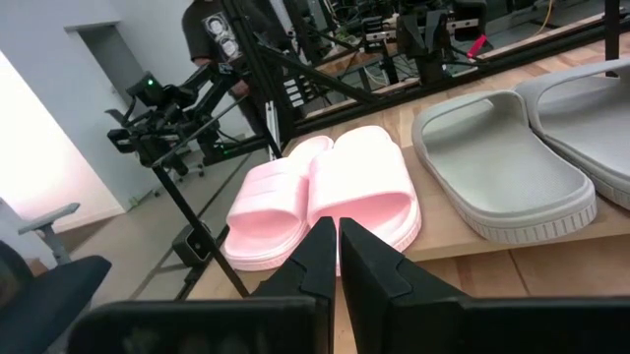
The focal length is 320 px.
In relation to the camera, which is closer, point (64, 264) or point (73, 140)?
point (64, 264)

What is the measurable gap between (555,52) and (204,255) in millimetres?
740

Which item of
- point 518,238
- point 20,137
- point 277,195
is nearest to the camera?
point 518,238

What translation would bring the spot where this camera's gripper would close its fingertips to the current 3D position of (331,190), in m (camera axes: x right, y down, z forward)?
(0.006, -0.005, 0.176)

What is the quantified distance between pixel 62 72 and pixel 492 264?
4607 mm

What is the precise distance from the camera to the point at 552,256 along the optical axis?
254 millimetres

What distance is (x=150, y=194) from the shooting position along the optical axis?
13.976 ft

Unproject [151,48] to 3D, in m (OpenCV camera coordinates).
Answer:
(-2.283, -1.791, 4.487)

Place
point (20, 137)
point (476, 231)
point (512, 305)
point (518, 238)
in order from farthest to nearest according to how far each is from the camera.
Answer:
point (20, 137)
point (476, 231)
point (518, 238)
point (512, 305)

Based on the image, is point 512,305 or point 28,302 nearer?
point 512,305

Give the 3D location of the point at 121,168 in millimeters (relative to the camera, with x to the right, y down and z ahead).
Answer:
(-2346, -80, 3903)

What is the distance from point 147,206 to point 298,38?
2.968 m

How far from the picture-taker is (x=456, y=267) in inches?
11.09

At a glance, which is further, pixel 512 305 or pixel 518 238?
pixel 518 238

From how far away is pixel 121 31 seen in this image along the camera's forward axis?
4.470 m

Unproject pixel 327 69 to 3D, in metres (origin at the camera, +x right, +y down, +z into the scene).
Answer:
(0.082, -0.592, 1.786)

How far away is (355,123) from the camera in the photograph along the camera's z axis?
73.5 cm

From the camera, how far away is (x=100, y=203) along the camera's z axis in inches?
149.85

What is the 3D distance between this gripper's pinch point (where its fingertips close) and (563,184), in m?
0.186

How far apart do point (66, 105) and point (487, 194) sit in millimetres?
4406

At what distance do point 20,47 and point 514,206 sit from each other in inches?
179.43

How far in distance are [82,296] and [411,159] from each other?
1.457 meters

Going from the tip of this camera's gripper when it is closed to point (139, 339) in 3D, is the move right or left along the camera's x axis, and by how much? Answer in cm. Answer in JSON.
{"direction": "left", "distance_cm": 3.0}

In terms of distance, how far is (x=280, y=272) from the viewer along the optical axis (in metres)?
0.067

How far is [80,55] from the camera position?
12.535 ft

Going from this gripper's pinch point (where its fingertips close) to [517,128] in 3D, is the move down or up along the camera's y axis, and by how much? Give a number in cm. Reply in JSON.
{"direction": "up", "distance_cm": 6.1}

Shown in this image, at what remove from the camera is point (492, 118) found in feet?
0.981
